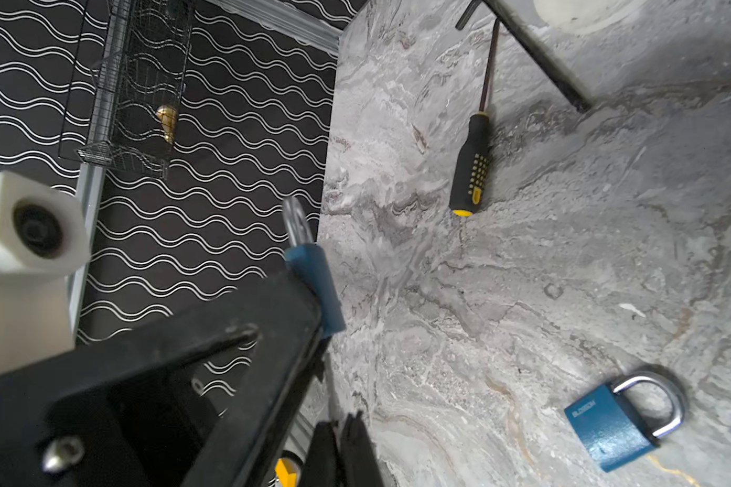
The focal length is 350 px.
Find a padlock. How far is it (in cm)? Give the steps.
Location: (610, 428)
Edges: (583, 443), (677, 386)
Size in the image = √((677 - 583)² + (443 - 386)²) = 110 px
Actual size ≈ 6.3 cm
Depth = focal length · actual size / size in the image = 350 · 6.3 / 110 = 20.0 cm
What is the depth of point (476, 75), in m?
0.371
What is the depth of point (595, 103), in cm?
26.0
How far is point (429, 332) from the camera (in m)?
0.379
